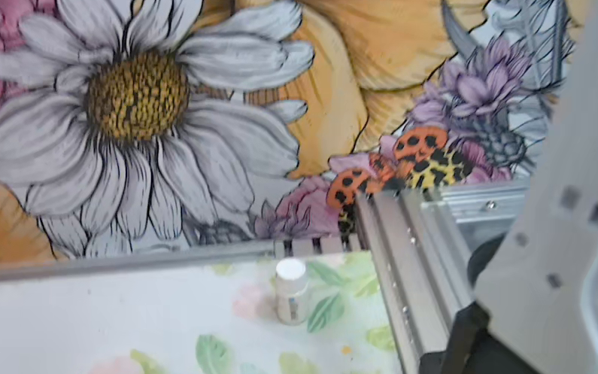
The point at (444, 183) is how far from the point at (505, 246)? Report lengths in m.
0.371 m.

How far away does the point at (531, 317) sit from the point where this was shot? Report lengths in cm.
19.4 cm.

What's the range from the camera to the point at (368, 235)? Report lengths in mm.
510 mm.

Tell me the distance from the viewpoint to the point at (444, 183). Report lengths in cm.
56.3 cm.

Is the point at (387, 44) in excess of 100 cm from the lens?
No.

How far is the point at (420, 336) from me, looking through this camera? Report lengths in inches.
15.8 in.

